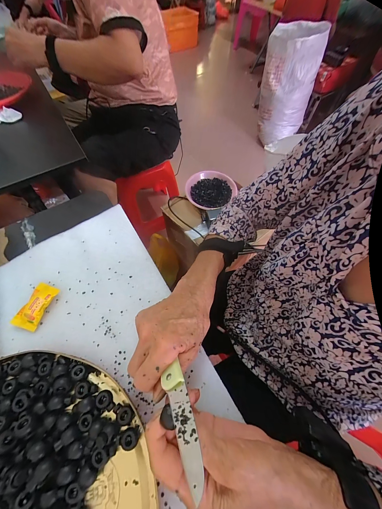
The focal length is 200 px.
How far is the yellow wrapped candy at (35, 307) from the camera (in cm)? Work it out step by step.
Edge pixels: (48, 284), (21, 328)
Physical span ≈ 7.2 cm
Apparent span = √((48 − 21)² + (328 − 284)²) = 52 px
Distance from the camera = focal length × physical span / apparent span = 200 × 7.2 / 52 = 27.7 cm
